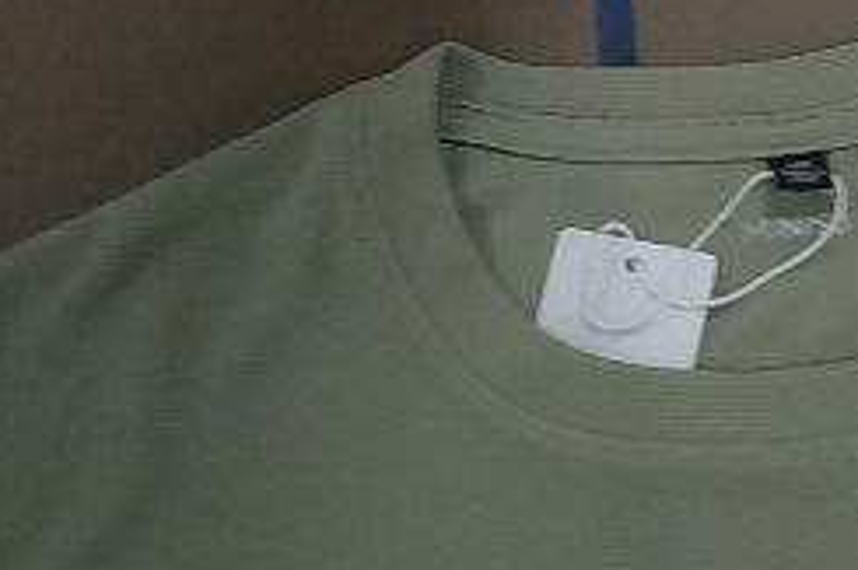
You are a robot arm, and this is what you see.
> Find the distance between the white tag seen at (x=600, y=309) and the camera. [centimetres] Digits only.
39.9
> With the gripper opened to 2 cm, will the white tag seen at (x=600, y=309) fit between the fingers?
nope
